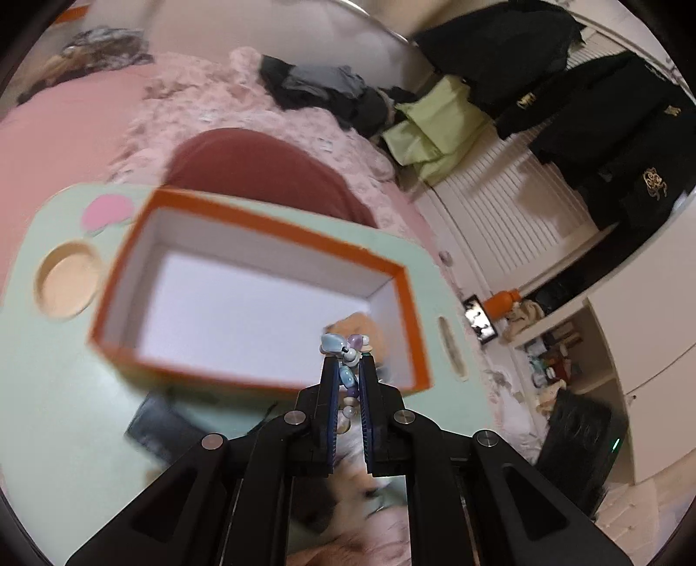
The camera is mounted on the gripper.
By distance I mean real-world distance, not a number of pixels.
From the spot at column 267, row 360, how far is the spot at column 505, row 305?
Estimated: 0.784 m.
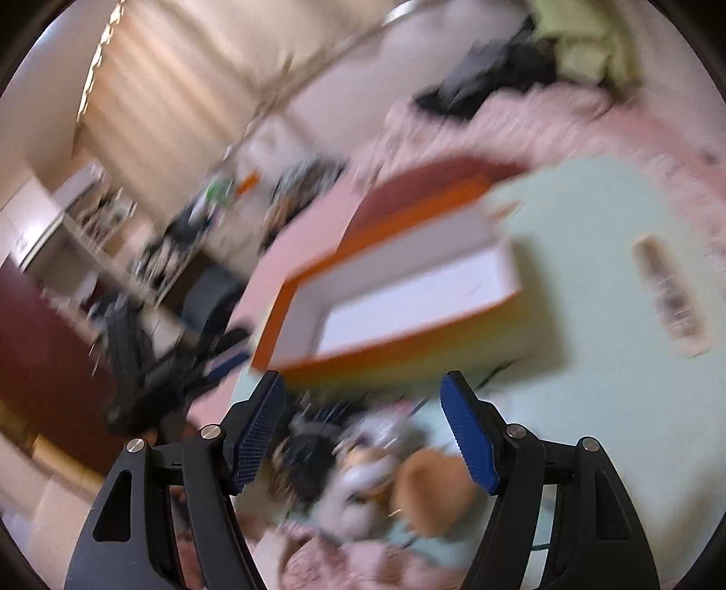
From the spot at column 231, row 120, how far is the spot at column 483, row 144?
Estimated: 1.321 m.
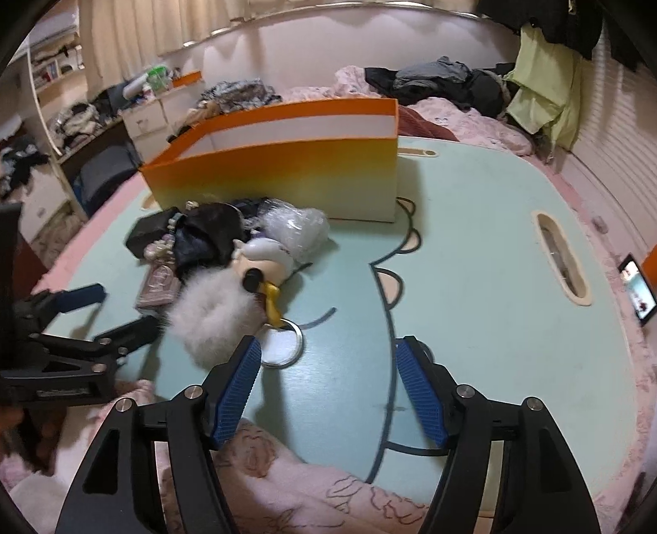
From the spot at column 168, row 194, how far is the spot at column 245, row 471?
Estimated: 0.238 m.
